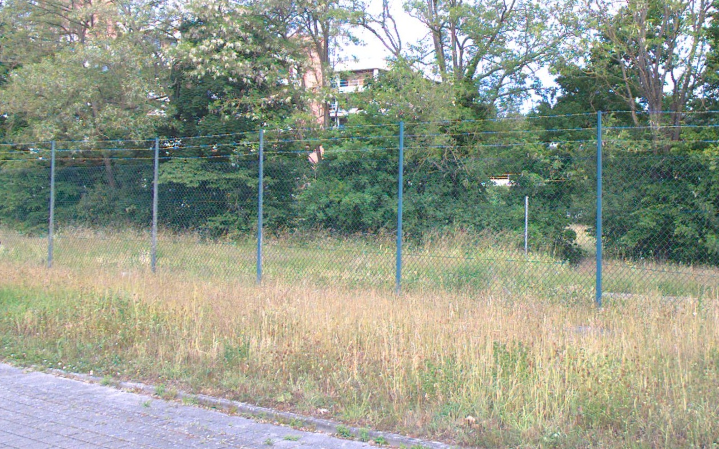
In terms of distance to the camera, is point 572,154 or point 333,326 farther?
point 572,154

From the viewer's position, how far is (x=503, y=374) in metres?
6.37

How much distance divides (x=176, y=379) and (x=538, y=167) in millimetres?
21709

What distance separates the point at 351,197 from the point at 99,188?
1598cm

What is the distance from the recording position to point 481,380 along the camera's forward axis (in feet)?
20.4

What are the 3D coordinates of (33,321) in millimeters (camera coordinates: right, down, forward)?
(-3350, 943, 9642)

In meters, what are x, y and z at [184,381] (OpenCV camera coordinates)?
(-1.33, 1.14, 7.07)

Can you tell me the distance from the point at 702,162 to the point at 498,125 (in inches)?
350

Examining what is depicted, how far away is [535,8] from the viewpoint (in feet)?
86.4

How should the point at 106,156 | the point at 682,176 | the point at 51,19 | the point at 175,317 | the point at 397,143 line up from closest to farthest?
the point at 175,317
the point at 682,176
the point at 397,143
the point at 106,156
the point at 51,19

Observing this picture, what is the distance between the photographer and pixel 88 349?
8.47 meters

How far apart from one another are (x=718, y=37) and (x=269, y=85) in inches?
563

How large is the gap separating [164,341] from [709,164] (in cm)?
1602

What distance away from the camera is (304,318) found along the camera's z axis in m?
8.66

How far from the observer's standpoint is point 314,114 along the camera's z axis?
104ft

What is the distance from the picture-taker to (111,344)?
8504mm

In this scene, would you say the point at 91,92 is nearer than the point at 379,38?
No

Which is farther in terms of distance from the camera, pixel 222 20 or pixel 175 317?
pixel 222 20

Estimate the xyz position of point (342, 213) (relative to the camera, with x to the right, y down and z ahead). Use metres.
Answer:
(-0.52, -0.33, 28.40)

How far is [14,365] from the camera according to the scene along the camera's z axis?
322 inches

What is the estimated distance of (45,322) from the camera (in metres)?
9.37

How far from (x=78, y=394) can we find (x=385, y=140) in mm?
21029

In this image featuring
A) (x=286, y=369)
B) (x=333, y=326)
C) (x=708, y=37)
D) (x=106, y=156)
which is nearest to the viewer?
(x=286, y=369)
